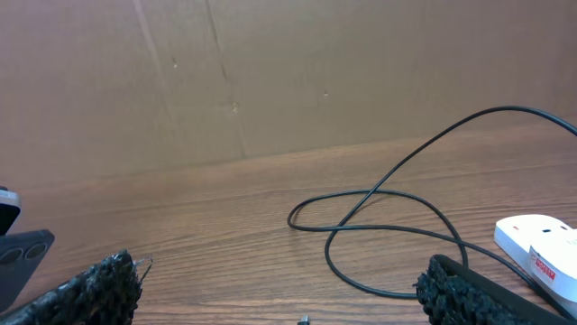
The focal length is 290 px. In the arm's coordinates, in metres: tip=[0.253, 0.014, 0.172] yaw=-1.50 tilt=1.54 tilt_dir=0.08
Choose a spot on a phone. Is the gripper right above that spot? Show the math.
Phone: pixel (24, 247)
Going straight down, the gripper lands: below the picture
Offset right in the picture ~ -0.197 m
Offset up in the picture ~ 0.086 m
Picture right, in the arm's axes = (cos(yaw), sin(yaw)) = (cos(-1.50), sin(-1.50)) = (0.071, -0.997)
Picture up, in the arm's axes = (-sin(yaw), cos(yaw)) = (0.997, 0.071)
Move = offset right * picture right + offset up * picture up = -0.197 * (0.071, -0.997) + 0.086 * (0.997, 0.071) = (0.072, 0.203) m
Goal = tip + move = (0.253, 0.014) + (0.072, 0.203) = (0.325, 0.217) m
Length of the move = sqrt(0.072**2 + 0.203**2) = 0.215 m
Lined up (within 0.02 m)? 0.215 >= 0.02, so no
